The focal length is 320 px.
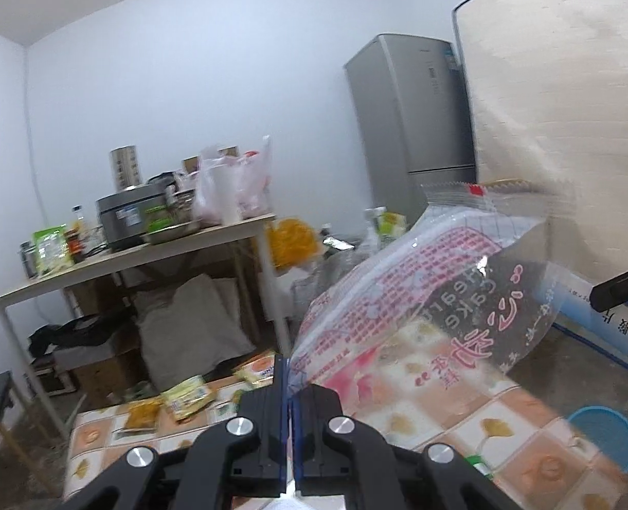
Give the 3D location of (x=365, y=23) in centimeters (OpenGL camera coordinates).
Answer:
(45.9, 187.1, -202.8)

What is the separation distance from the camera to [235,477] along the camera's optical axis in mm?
59

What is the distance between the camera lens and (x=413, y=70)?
1.590 metres

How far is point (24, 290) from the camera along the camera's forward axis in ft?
2.488

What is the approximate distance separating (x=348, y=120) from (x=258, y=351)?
1692 millimetres

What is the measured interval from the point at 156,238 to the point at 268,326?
1049mm

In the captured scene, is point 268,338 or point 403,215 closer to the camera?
point 268,338

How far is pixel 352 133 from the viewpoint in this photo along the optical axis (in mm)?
2192

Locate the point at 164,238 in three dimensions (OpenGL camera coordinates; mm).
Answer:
(-416, 53, -820)

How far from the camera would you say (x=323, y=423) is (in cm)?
7.7

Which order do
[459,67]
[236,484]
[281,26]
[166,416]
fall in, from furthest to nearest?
[281,26]
[459,67]
[166,416]
[236,484]

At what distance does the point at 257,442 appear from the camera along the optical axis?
0.229 feet

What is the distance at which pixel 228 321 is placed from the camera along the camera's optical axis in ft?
4.874

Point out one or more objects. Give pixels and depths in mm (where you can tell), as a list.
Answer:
- fridge [417,116]: 1657 mm
- clear plastic bag [417,296]
- tiled table [515,436]: 295 mm
- leaning mattress [581,148]
- cluttered white table [129,261]: 846 mm

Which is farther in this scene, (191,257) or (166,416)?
(191,257)

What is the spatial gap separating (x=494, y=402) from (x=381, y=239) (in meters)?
1.689

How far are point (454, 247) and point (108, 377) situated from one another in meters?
1.386

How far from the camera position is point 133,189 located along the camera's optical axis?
935 millimetres
